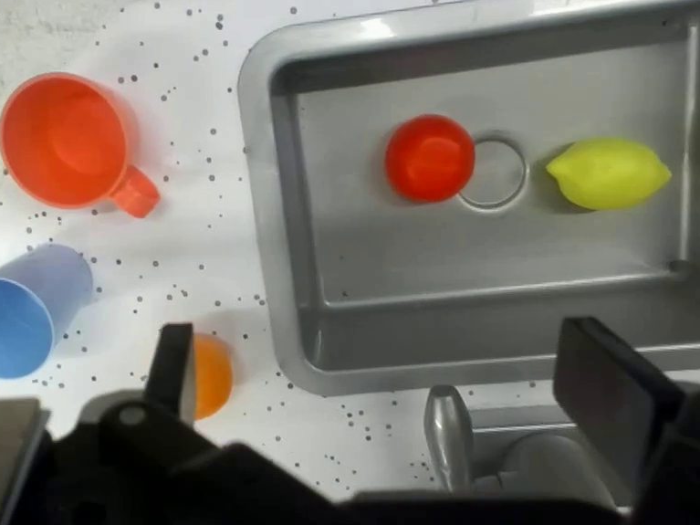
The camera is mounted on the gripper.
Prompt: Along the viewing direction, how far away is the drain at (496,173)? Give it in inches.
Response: 14.4in

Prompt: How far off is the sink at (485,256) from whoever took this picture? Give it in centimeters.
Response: 37.7cm

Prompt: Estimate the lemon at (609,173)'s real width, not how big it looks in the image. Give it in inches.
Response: 1.4in

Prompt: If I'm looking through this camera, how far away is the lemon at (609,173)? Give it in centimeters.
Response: 32.6cm

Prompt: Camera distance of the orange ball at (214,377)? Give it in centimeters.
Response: 32.7cm

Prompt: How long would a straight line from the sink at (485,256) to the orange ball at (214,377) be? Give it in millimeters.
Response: 169mm

